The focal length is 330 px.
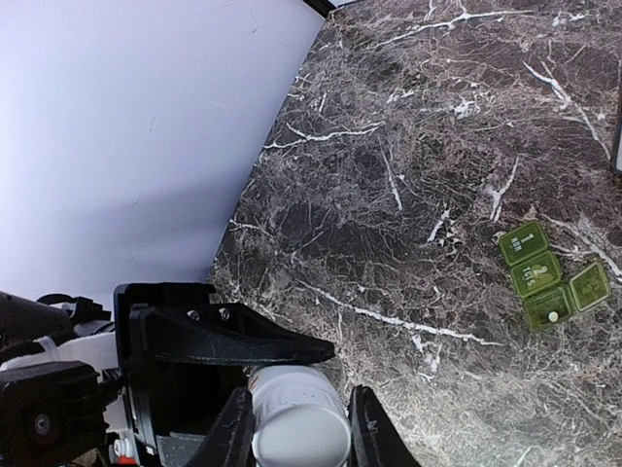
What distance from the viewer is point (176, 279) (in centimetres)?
69.3

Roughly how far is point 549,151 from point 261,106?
564mm

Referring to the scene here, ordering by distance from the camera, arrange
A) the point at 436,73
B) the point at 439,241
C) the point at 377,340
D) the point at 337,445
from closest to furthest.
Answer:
the point at 337,445, the point at 439,241, the point at 377,340, the point at 436,73

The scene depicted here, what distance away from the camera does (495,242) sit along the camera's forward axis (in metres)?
0.276

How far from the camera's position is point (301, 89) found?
604 millimetres

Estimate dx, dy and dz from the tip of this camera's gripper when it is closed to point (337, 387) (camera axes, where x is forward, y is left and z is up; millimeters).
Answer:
(267, -42, -127)

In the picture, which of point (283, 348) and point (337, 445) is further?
point (283, 348)

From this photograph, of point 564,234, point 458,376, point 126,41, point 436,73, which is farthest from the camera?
point 126,41

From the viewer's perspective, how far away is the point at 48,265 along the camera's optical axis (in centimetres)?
52.3

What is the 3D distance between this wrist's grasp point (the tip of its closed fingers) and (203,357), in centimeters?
5.0

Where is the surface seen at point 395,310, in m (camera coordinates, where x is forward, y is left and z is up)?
(0.338, -0.099, -0.081)

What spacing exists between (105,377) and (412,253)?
30.3cm

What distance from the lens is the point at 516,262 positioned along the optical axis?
0.236 m

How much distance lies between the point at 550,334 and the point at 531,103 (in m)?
0.227

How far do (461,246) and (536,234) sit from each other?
8.4cm

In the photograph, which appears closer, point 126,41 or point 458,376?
point 458,376

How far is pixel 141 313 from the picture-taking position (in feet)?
0.434

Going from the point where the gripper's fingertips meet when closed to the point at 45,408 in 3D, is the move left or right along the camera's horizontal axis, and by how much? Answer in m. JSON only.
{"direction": "left", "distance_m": 0.085}

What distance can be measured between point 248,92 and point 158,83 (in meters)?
0.189

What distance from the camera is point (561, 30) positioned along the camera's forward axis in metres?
0.248

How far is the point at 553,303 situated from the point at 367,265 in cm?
21.2

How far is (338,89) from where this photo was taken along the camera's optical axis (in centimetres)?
51.7

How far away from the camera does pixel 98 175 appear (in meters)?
0.535

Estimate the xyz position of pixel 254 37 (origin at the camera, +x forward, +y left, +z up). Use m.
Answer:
(0.610, 0.100, 0.411)

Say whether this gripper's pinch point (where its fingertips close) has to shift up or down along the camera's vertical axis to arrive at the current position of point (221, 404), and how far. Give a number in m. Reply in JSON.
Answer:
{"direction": "down", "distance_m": 0.036}

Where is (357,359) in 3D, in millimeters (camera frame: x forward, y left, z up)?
(353, -62, -140)

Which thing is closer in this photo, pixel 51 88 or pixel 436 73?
pixel 436 73
